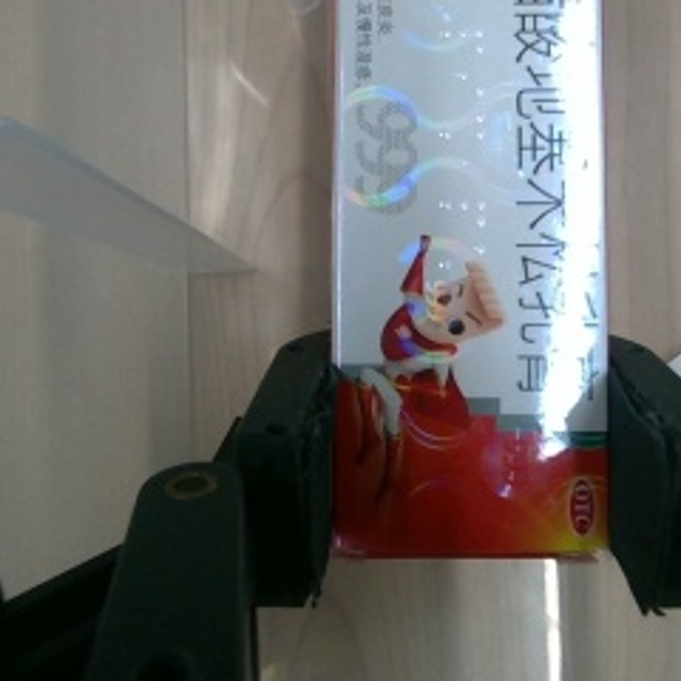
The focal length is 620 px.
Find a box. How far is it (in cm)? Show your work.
Location: (469, 188)
Edge pixels: (336, 278), (605, 278)
Apparent size = 605 - 336 = 269 px
True size ≈ 4.1 cm
Distance from the camera = focal length × true size / apparent size = 620 × 4.1 / 269 = 9.4 cm
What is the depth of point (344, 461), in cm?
9.2
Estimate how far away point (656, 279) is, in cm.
14.3
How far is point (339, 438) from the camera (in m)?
0.092
